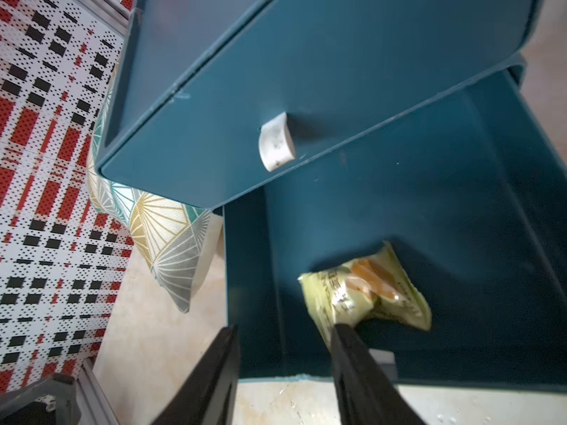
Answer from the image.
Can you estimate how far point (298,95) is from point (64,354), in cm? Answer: 76.8
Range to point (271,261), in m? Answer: 0.222
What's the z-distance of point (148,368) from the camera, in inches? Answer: 16.7
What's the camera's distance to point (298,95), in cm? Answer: 9.6
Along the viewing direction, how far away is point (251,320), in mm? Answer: 184
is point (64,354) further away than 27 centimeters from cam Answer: Yes.
